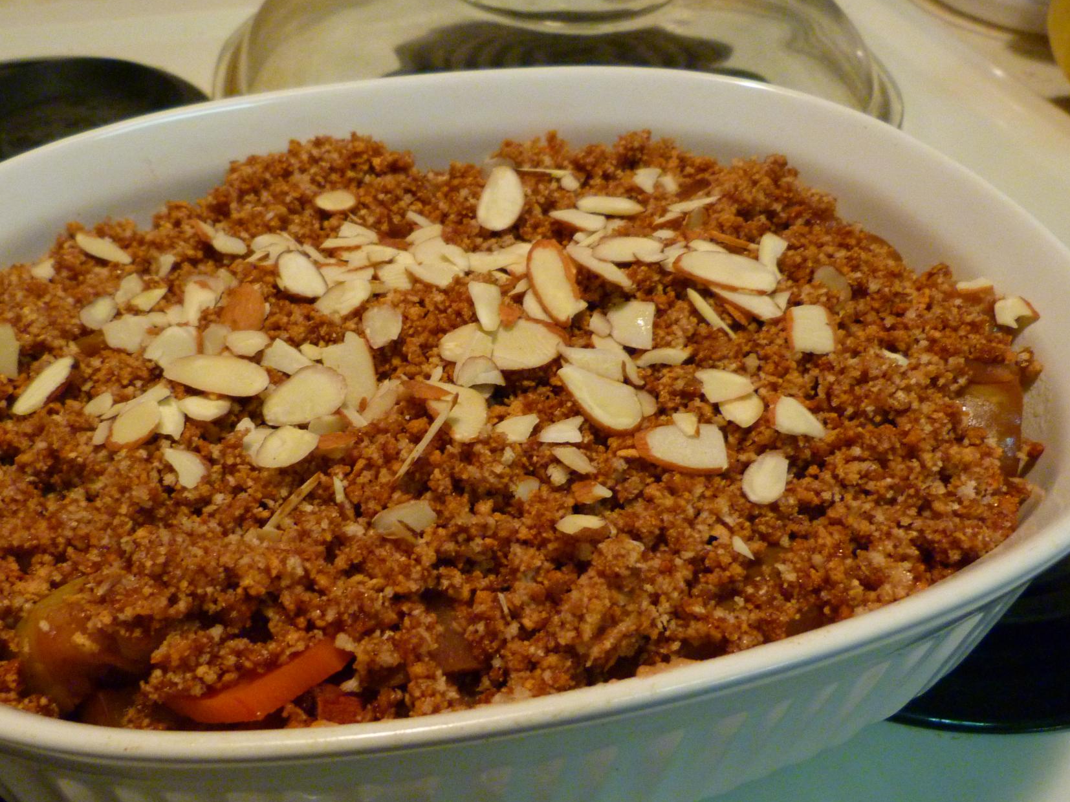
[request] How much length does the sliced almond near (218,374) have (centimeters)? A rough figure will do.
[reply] ~2 centimeters.
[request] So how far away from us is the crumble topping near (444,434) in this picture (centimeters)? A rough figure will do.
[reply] ~22 centimeters.
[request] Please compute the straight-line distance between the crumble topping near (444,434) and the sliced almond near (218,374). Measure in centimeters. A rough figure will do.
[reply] ~5 centimeters.
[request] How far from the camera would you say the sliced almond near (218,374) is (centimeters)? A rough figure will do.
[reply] ~23 centimeters.
